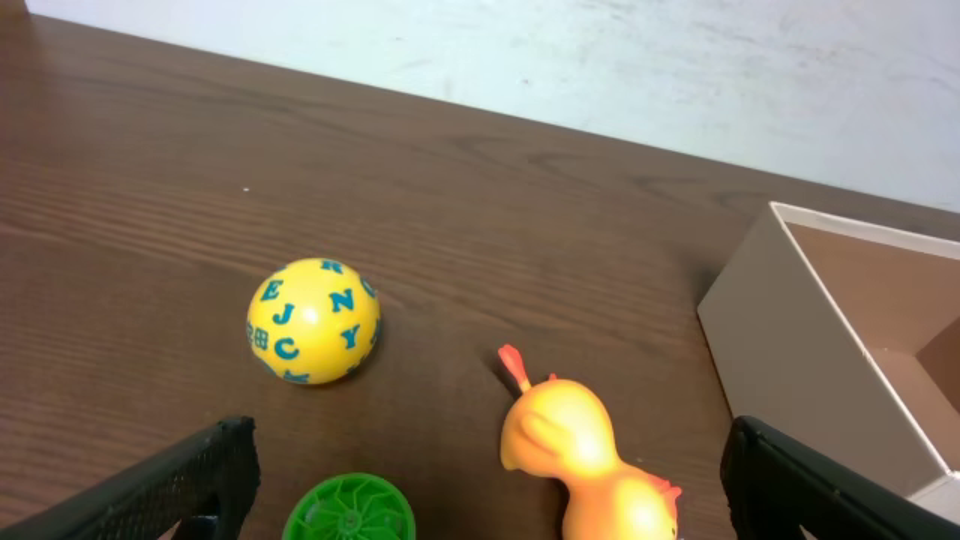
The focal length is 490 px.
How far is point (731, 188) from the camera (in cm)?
55.2
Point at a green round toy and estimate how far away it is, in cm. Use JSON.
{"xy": [354, 507], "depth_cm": 19.9}
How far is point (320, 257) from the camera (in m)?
0.344
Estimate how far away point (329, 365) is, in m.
0.237
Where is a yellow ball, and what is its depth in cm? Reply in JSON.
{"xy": [315, 306], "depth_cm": 22.9}
